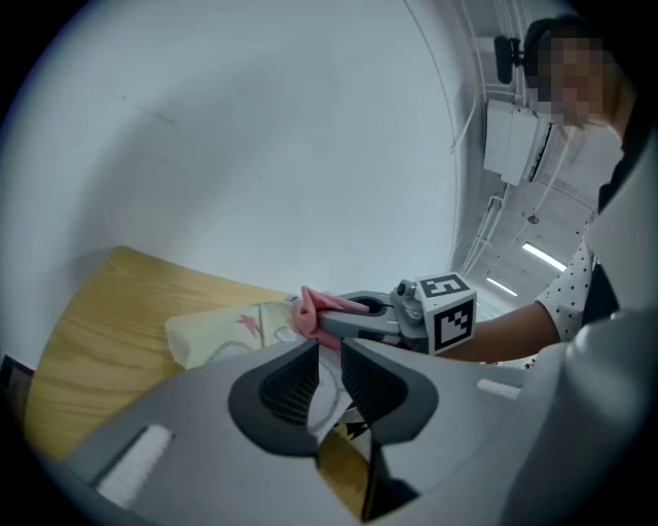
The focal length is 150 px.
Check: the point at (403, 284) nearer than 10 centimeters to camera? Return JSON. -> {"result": false}
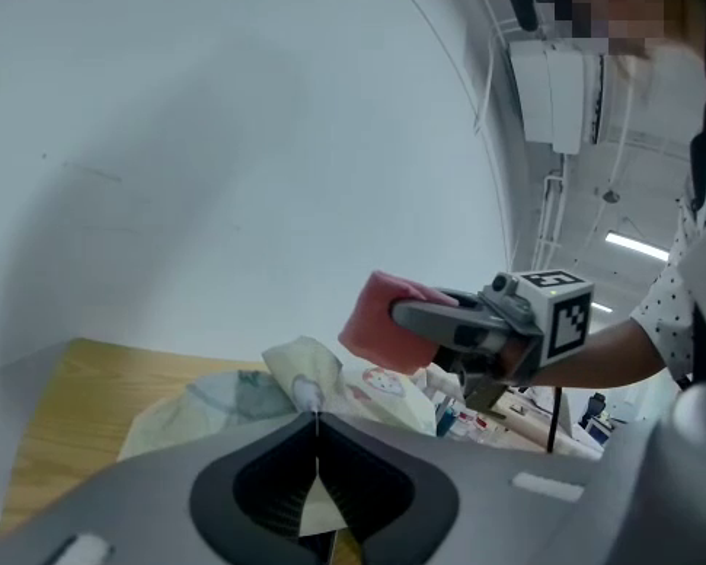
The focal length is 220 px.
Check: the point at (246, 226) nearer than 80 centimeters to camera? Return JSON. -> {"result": true}
